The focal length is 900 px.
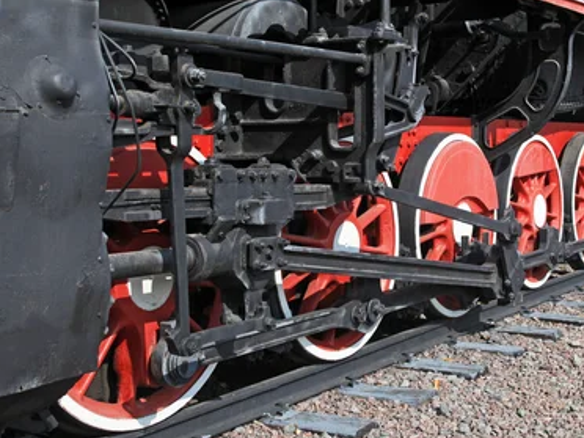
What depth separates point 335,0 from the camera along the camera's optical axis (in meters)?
4.58

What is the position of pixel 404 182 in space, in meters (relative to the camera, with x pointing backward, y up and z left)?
(-4.92, 0.20, -0.62)

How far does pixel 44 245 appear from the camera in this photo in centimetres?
237

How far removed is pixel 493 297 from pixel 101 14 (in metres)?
2.91

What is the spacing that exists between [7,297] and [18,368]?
0.66 ft

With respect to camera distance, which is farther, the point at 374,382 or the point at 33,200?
the point at 374,382

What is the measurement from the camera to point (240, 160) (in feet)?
13.6

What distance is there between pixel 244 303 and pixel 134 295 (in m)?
0.43

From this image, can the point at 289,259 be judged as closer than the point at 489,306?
Yes

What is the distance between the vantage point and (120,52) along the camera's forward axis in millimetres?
3162

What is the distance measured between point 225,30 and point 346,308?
4.62 ft

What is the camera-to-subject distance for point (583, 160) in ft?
23.4

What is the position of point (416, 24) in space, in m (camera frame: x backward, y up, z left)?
(-4.52, 0.99, -0.63)

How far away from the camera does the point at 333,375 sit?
4.30m

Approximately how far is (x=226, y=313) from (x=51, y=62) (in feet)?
5.08

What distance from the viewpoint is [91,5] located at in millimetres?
2435

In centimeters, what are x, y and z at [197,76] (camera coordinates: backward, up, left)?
(-303, 48, 32)

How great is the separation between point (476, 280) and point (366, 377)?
99 cm

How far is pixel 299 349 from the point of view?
14.1ft

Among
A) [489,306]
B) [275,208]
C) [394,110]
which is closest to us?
[275,208]

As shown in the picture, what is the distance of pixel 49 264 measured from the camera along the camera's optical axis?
7.83ft

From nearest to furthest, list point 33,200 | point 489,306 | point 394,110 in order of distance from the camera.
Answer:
point 33,200 < point 394,110 < point 489,306

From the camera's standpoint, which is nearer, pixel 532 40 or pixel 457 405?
pixel 457 405
